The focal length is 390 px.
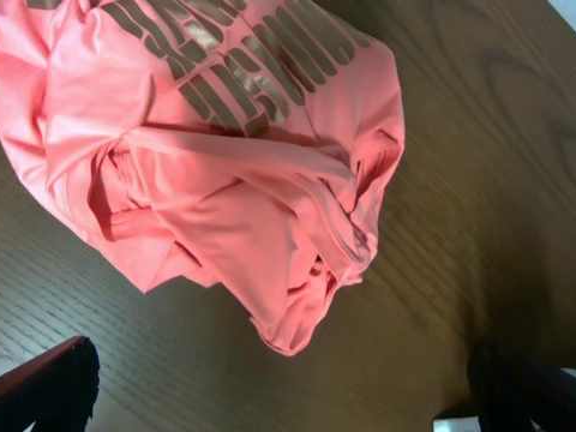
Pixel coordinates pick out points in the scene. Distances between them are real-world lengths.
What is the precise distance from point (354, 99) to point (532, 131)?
8.66 inches

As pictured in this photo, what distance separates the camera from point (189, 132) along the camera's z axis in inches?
10.00

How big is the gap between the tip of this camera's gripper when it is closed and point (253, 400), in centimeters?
24.7

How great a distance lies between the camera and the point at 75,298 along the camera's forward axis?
0.271m

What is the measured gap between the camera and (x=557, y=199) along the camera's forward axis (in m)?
0.410

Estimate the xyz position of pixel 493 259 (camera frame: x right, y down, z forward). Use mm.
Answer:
(200, 43, 385)

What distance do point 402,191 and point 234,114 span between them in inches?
6.75

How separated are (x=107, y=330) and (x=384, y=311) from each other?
22.8 centimetres

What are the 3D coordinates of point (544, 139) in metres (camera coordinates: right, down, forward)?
(0.262, -0.078, 0.404)

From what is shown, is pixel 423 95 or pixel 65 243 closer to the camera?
pixel 65 243

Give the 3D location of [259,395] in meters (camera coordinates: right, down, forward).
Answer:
(-0.023, 0.145, 0.314)

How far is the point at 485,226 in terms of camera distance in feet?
1.252

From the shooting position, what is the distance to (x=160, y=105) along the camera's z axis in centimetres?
25.3

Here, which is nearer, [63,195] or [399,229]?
[63,195]

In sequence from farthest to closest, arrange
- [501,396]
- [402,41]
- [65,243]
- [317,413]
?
1. [402,41]
2. [317,413]
3. [65,243]
4. [501,396]

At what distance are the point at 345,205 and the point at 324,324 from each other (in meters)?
0.109

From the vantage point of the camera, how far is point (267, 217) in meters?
0.271

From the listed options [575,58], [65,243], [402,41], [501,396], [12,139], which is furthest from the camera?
[575,58]

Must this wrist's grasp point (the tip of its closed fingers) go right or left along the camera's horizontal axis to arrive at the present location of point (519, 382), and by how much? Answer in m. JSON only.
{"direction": "right", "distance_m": 0.049}

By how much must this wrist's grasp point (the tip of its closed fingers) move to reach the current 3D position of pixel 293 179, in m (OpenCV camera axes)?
(0.008, -0.059, 0.173)

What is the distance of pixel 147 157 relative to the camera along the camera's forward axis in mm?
261

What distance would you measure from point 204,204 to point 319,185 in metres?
0.083

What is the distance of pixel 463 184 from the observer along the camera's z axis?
0.373 m

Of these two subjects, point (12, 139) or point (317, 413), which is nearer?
point (12, 139)

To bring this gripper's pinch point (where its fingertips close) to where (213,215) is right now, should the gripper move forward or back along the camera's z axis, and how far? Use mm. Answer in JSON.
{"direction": "forward", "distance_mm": 182}

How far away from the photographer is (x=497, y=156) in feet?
1.265

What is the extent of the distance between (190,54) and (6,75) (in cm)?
11.4
